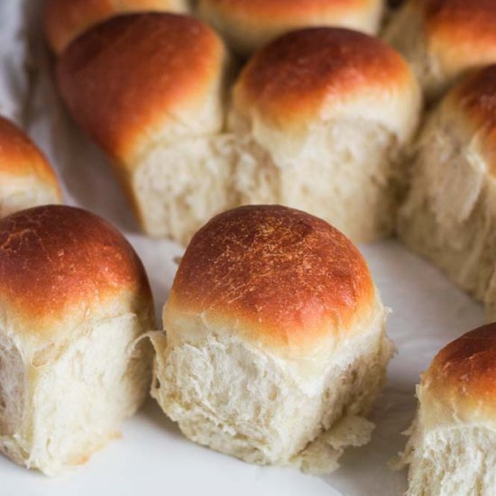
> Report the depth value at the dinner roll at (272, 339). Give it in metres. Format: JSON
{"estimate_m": 0.310}
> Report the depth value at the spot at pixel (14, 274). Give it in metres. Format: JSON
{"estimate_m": 0.322}
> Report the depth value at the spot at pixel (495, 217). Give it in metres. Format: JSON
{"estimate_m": 0.375}
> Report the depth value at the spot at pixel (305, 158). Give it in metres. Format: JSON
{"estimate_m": 0.392}
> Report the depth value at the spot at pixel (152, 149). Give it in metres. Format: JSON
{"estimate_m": 0.398}
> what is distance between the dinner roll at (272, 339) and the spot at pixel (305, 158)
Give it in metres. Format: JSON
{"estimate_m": 0.098}
